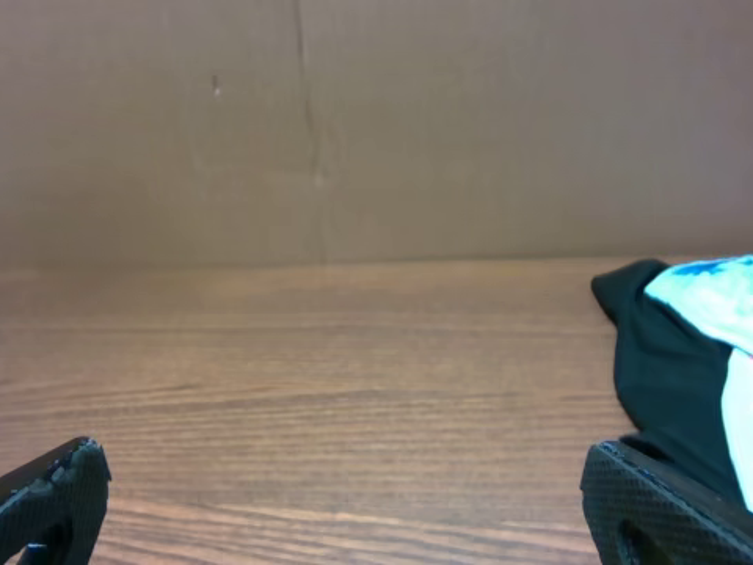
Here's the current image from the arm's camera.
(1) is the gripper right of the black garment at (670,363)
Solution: no
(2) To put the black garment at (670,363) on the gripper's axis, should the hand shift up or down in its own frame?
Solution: down
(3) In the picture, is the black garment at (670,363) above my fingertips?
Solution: yes
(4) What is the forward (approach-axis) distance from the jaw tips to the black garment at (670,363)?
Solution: 25 cm
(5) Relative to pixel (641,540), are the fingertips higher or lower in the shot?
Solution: higher
